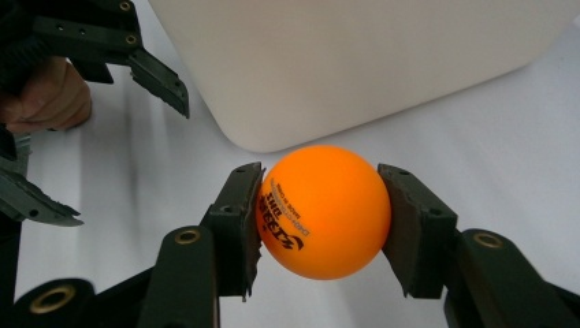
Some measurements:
What's the depth of point (78,149) in this frame in mm?
About 228 mm.

Camera-to-point (189,67) range in mm?
About 140 mm.

Along the viewing direction, how far away is point (54,17) in mm?
About 157 mm.

Is the distance from the camera to point (319,264) greater than the distance to point (19,144)? Answer yes or no.
No.

How do point (52,51) and point (487,305) compare, which is closer to the camera?
Point (487,305).

Between point (78,149) and point (54,17), how far is it in mm?
About 104 mm.

